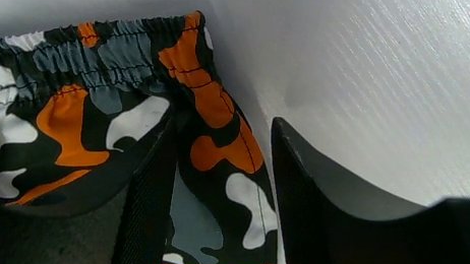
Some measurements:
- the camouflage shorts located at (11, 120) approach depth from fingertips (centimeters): 1.0
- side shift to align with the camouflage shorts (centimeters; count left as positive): 8.7
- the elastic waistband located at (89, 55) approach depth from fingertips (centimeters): 2.6
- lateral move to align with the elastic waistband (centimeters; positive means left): 5.3
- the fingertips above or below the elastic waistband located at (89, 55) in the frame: below
